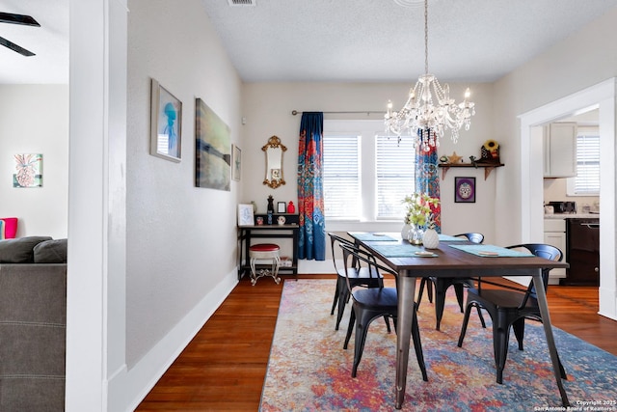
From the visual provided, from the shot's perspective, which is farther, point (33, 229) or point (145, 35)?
point (33, 229)

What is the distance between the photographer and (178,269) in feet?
7.72

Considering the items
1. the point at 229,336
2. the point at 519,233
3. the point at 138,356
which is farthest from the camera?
the point at 519,233

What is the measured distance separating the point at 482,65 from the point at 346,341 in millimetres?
4172

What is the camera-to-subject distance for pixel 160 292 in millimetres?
2055

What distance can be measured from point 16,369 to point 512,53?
551 centimetres

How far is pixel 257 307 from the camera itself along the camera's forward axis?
130 inches

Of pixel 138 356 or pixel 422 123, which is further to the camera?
pixel 422 123

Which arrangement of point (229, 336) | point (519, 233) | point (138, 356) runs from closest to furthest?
1. point (138, 356)
2. point (229, 336)
3. point (519, 233)

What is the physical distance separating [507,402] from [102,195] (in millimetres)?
2426

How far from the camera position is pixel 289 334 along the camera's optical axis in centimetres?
261

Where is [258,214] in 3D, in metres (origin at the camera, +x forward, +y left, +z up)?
(4.73, 0.78, -0.14)

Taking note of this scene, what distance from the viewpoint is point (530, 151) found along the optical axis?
4.14 metres

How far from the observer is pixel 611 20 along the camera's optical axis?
3.04 metres

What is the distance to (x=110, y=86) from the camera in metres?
1.45

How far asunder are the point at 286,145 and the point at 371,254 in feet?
9.30

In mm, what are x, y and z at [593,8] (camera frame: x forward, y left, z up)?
(3006, -2829, 1963)

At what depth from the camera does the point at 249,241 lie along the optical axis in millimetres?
4586

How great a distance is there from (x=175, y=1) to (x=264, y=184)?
9.33 ft

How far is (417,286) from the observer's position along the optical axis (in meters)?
4.25

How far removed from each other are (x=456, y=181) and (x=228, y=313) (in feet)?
13.0

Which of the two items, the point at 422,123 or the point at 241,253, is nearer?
the point at 422,123

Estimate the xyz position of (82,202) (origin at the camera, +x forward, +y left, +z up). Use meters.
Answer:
(1.43, 1.07, 0.02)
